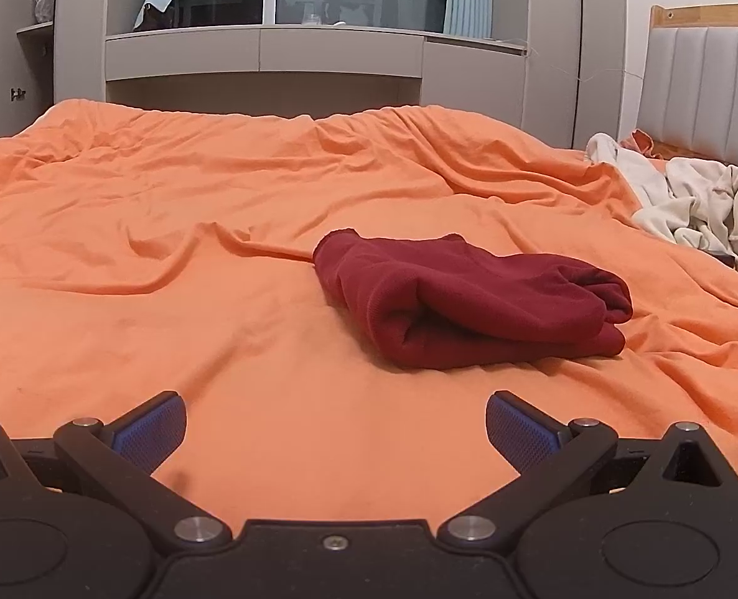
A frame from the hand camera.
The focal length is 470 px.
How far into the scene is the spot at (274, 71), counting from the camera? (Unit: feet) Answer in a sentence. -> Relative to the camera, the spot at (274, 71) sits at a depth of 5.7 ft.
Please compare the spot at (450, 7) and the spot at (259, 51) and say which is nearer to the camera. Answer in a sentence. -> Between the spot at (450, 7) and the spot at (259, 51), the one more in the foreground is the spot at (259, 51).
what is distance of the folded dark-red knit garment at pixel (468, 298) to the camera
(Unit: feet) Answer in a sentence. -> The estimated depth of the folded dark-red knit garment at pixel (468, 298) from the camera is 0.9 ft.
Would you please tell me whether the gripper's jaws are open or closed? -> Open
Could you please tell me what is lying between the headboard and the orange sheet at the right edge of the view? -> Crumpled cream fabric
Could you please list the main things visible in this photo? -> Dark-red garment, orange bedding, cream fabric, padded headboard, built-in cabinets, gripper
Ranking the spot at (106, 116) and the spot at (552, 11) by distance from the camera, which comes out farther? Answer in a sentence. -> Ranking the spot at (106, 116) and the spot at (552, 11) by depth, the farther comes out as the spot at (552, 11).
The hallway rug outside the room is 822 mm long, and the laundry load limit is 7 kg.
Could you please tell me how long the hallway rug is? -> 822 mm
